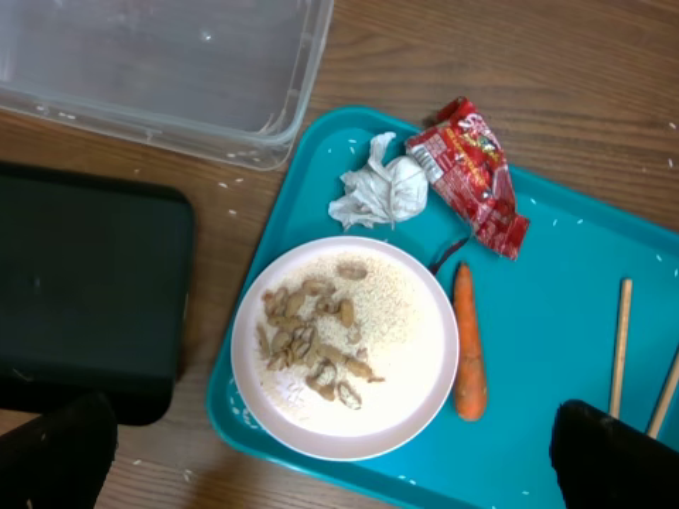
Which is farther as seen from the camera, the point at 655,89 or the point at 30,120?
the point at 655,89

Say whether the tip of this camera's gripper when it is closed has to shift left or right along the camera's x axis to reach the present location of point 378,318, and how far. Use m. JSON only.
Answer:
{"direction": "right", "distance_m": 0.034}

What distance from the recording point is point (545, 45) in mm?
397

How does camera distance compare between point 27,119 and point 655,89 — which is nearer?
point 27,119

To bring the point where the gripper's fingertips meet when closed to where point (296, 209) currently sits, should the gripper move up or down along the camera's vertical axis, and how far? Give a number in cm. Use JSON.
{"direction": "up", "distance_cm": 7.1}

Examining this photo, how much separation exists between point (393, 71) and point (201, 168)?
182mm

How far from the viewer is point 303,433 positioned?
0.39 m

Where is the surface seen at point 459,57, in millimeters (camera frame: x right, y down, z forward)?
(102, -169, 393)

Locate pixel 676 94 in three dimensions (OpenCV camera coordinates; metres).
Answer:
(0.299, -0.143, 0.406)

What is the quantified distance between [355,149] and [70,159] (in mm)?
236

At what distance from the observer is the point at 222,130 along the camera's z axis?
0.29m

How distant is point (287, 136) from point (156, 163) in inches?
6.01

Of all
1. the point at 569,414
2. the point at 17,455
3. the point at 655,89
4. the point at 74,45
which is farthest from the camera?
the point at 655,89

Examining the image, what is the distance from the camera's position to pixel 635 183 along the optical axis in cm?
40.7

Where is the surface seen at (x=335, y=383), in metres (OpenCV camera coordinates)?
(-0.003, 0.109, 0.386)

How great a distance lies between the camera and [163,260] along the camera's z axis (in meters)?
0.38

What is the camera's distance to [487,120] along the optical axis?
0.40 meters

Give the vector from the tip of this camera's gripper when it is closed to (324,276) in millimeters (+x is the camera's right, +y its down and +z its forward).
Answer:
(-11, -16, 285)

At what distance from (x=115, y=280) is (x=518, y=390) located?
1.180ft

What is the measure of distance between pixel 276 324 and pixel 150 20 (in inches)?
10.62

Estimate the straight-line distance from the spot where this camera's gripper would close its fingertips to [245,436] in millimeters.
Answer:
326

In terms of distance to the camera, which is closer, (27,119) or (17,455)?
(17,455)

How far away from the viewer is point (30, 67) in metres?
0.37

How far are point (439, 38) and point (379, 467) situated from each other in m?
0.38

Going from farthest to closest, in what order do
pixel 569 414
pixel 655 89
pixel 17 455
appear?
pixel 655 89
pixel 569 414
pixel 17 455

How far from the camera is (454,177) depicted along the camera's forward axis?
1.192 feet

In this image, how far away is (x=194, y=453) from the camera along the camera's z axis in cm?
39.3
